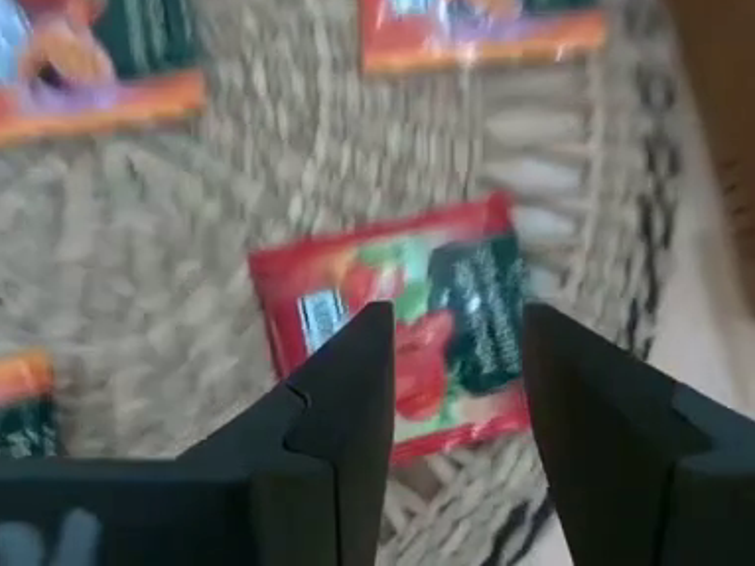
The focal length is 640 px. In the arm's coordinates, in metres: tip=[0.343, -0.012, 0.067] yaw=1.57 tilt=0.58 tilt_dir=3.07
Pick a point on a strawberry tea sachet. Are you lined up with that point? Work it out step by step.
Strawberry tea sachet: pixel (432, 261)
Where the gripper would land: (426, 337)
Gap right in the image ~ 0.002 m
Gap up in the image ~ 0.022 m
Image right, in the arm's axes = (cos(yaw), sin(yaw)) = (cos(1.57), sin(1.57)) = (0.001, 1.000)
Image up, in the arm's axes = (-sin(yaw), cos(yaw)) = (-1.000, 0.001)
Move = gap right * image right + gap up * image up = 0.002 * (0.001, 1.000) + 0.022 * (-1.000, 0.001) = (-0.022, 0.002) m
Goal = tip + move = (0.343, -0.012) + (-0.022, 0.002) = (0.321, -0.010) m
Distance to move = sqrt((-0.022)**2 + 0.002**2) = 0.022 m
Lined up (within 0.02 m)? 0.022 >= 0.02, so no
